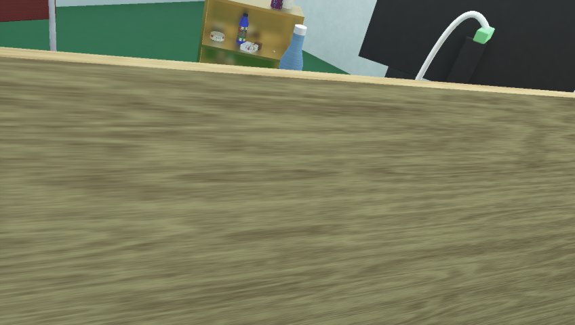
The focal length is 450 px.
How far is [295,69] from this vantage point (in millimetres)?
1134

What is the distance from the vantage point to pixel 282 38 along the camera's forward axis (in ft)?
9.190

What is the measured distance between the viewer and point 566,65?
3.946 feet

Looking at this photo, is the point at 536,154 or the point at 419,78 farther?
the point at 419,78

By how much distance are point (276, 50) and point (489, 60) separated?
5.570 feet

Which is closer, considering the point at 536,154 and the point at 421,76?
the point at 536,154

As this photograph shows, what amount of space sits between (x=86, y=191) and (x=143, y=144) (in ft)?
0.263

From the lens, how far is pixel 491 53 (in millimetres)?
1245

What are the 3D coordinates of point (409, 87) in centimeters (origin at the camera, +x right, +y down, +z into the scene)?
(14.9, -9.3, 55.0)

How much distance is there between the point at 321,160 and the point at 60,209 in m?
0.303

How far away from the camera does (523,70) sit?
4.068 ft

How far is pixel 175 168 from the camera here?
0.494 meters

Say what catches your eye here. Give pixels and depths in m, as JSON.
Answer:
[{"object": "monitor", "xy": [505, 60], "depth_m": 1.243}]

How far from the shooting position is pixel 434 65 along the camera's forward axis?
1306 millimetres

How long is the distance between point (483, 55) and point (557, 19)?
0.191m

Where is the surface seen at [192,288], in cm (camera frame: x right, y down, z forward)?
(-13.2, 17.5, 62.3)

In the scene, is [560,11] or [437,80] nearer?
[560,11]

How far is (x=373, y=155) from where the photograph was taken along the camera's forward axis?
599 millimetres
